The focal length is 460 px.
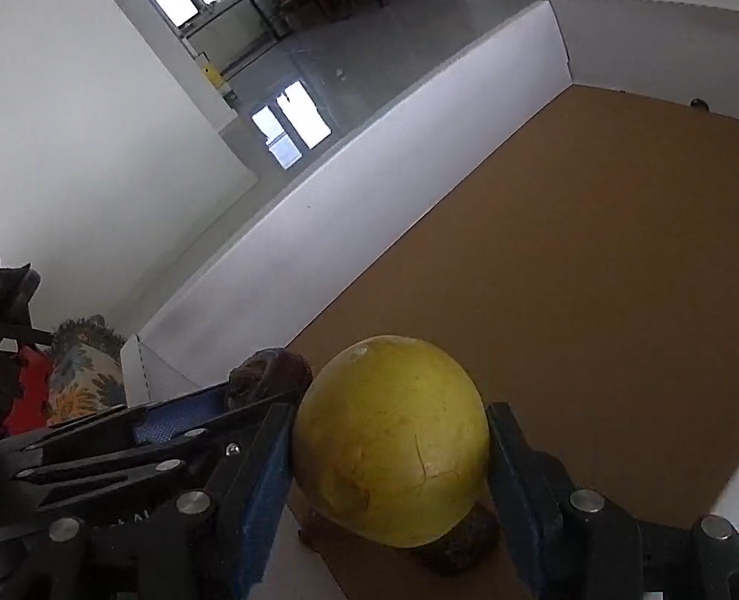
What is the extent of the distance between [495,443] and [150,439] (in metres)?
0.14

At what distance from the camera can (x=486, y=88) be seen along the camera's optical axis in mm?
339

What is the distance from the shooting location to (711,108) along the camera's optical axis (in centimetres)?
27.3

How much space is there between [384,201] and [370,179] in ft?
0.07

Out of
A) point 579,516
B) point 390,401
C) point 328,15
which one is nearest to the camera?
point 579,516

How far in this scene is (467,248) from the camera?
0.32m

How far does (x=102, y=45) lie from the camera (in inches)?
52.78

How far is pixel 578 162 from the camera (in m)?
0.32

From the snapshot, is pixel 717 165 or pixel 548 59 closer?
pixel 717 165

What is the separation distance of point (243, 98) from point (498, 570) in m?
3.77

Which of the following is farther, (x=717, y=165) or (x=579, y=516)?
(x=717, y=165)

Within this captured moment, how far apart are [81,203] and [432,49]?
1866mm

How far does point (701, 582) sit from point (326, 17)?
4837mm

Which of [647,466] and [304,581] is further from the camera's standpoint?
[304,581]

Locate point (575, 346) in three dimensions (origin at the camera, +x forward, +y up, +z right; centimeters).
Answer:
(23.1, -2.6, 11.3)

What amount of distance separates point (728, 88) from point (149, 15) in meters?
3.26

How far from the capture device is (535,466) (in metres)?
0.08

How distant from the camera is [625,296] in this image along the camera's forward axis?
0.23m

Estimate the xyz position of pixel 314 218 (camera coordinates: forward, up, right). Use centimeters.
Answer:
(31.3, 5.7, -3.8)

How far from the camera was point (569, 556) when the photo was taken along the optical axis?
0.207 ft

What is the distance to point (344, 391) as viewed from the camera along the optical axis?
0.324 feet

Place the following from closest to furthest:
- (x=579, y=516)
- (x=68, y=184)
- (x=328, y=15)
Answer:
1. (x=579, y=516)
2. (x=68, y=184)
3. (x=328, y=15)

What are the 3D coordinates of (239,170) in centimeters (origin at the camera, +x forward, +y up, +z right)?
(192.2, 57.5, -58.3)
